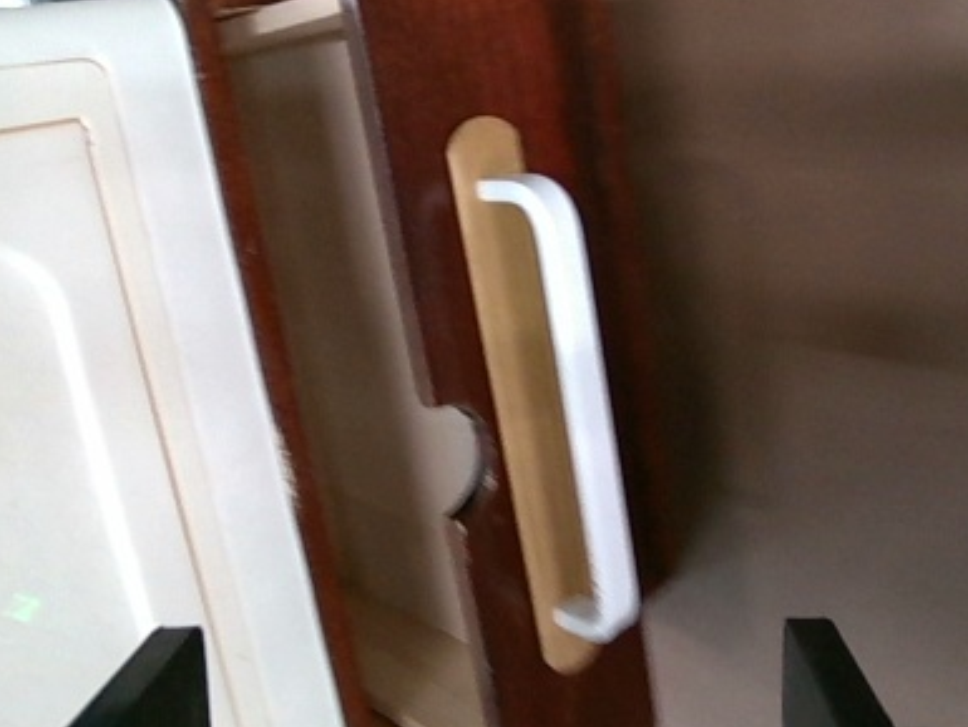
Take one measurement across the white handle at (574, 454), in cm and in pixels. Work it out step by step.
Physical size ~ 16.8 cm
Edge pixels: (523, 175), (608, 640)
Apparent size = sqrt((608 - 523)**2 + (640 - 175)**2) = 473 px
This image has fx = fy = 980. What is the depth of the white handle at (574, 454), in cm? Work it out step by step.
Distance = focal length * physical size / apparent size = 980 * 16.8 / 473 = 34.8 cm
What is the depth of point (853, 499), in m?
0.438
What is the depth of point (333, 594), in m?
0.404
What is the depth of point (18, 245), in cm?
31.4
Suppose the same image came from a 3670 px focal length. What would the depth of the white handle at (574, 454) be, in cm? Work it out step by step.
Distance = focal length * physical size / apparent size = 3670 * 16.8 / 473 = 130.4 cm
